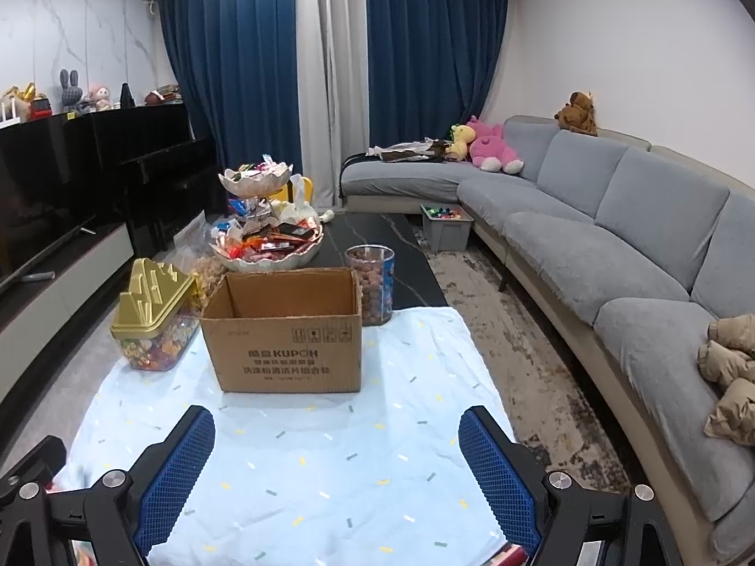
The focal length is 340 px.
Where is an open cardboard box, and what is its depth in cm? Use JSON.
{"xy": [285, 338], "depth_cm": 46.9}
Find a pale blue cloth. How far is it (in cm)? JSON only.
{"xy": [321, 461], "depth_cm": 42.7}
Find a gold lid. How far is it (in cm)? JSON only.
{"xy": [156, 318], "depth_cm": 55.2}
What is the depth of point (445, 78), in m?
2.244
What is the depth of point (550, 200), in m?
1.549
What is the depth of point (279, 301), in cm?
60.3
